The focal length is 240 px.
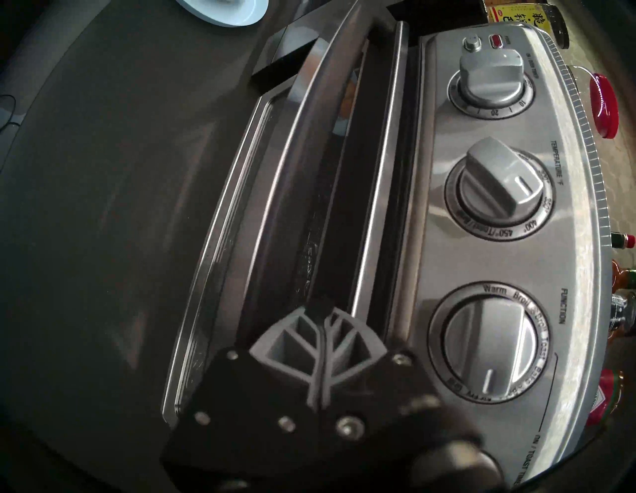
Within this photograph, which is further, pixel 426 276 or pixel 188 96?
pixel 188 96

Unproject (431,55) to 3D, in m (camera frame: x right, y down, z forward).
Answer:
(0.086, -0.135, 0.155)

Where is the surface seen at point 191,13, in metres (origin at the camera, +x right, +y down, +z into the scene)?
(-0.158, -0.290, 0.245)

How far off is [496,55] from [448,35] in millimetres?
73

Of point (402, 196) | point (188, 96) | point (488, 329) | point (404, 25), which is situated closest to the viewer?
point (488, 329)

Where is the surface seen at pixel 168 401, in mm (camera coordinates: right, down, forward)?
(-142, 157, 204)

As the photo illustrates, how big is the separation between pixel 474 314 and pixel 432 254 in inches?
1.40

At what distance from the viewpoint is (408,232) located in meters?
0.130

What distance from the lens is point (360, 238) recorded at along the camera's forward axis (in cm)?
12.6

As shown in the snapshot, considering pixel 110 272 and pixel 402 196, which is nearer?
pixel 402 196

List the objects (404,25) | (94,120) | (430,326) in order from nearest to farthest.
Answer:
1. (430,326)
2. (404,25)
3. (94,120)

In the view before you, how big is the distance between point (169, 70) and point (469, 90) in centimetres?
30.3

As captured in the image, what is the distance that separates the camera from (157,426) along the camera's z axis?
0.240m

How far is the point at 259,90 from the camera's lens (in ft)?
1.089

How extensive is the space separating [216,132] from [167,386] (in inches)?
11.65

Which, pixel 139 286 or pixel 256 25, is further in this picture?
pixel 256 25

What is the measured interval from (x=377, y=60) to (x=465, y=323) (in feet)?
0.570

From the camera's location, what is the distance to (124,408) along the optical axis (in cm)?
21.4

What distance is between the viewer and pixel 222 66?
291 mm

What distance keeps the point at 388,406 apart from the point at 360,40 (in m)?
0.183

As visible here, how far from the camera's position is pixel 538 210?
0.306 feet

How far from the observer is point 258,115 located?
27.1 centimetres

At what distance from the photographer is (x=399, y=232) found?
0.133 metres
